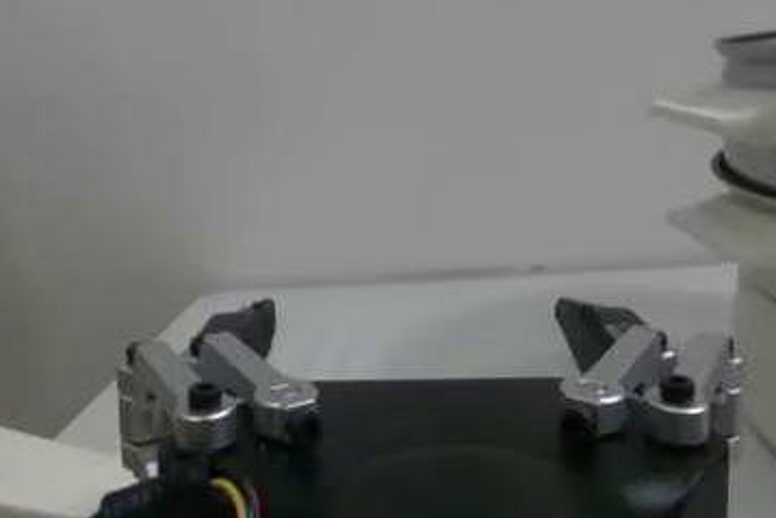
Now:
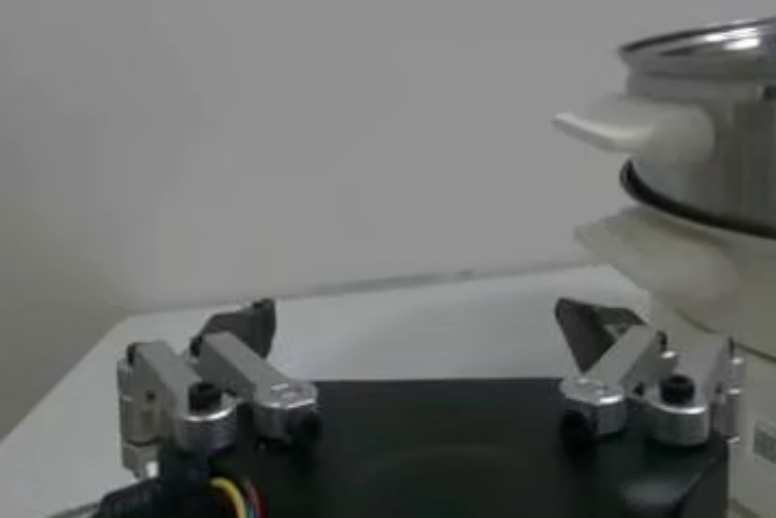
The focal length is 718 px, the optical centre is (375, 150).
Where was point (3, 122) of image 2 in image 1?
[105, 105]
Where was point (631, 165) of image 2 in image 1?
[723, 156]
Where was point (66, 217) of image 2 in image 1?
[157, 197]
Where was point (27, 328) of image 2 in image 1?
[115, 301]
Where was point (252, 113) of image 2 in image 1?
[338, 105]
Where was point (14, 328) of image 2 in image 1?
[103, 300]
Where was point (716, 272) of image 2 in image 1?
out of view
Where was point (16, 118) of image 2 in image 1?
[117, 101]
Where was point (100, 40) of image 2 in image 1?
[199, 30]
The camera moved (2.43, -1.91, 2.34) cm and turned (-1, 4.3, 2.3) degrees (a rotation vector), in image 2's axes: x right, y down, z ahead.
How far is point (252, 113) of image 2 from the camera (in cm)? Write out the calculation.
Same point in image 1: (338, 105)
Lens distortion: small
Corrected for the turn = (338, 105) rotated by (1, -4.3, -2.3) degrees = (282, 95)
Shift in x = 282 − 252 = 30 px
Pixels from centre = 282 − 375 = -93 px
Depth = (focal length × move right − pixels from centre × move ahead) ÷ shift = (718 × 2.43 − (-93) × 2.34) ÷ 30 = (1744.74 − (-217.62)) ÷ 30 = 1962.36 ÷ 30 = 65.4 cm
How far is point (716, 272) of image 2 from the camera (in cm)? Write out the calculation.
Same point in image 1: out of view, so can't triangulate
Depth by eye ≈ 29.4 cm
